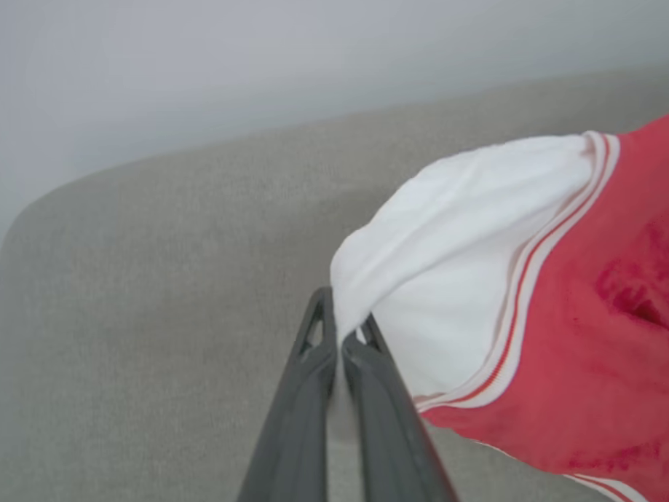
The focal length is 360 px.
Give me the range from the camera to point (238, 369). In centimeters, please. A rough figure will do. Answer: That's 27 centimeters.
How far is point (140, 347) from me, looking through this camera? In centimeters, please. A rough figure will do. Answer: 28 centimeters from the camera.
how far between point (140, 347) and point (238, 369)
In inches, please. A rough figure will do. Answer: That's roughly 3 inches.
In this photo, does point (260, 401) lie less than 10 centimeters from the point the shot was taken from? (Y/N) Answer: N
